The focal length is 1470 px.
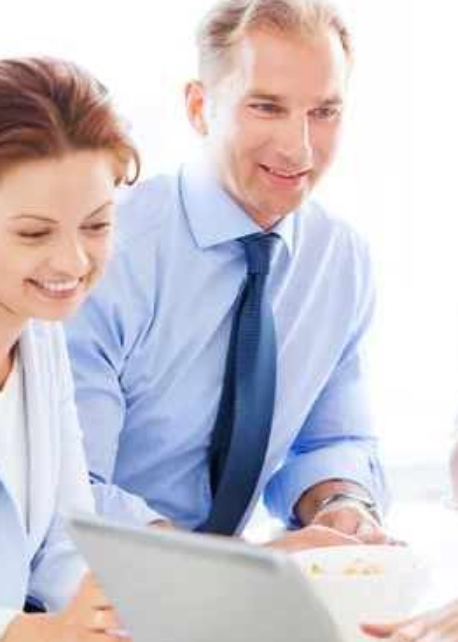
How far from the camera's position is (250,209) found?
273 cm

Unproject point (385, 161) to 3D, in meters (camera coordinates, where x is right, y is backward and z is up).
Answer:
(0.43, -4.01, 0.44)

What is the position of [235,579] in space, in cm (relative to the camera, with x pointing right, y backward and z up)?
(1, -127, -22)

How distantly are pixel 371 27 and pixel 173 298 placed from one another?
5.21 ft

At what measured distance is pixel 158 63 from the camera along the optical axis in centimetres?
356

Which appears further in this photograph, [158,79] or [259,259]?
[158,79]

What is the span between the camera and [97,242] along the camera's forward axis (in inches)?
80.0

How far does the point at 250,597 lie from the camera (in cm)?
127

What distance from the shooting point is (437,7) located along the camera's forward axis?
160 inches

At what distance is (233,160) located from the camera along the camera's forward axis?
8.83 ft

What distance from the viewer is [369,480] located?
8.99ft

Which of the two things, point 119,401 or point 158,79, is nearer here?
point 119,401

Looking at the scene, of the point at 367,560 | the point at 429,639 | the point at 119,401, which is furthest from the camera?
the point at 119,401

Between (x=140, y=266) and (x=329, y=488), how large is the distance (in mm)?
531

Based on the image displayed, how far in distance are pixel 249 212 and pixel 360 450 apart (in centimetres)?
50

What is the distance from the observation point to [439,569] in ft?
6.95

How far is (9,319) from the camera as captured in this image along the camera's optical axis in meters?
2.01

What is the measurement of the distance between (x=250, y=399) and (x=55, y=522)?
2.17ft

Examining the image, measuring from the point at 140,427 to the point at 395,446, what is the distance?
59.7 inches

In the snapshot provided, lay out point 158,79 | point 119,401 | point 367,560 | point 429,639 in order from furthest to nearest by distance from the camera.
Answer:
point 158,79
point 119,401
point 367,560
point 429,639

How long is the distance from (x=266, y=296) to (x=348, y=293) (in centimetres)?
23

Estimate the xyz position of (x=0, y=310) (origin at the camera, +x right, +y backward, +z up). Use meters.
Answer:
(-0.31, -2.00, 0.01)

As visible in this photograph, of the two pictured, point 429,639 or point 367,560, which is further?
point 367,560
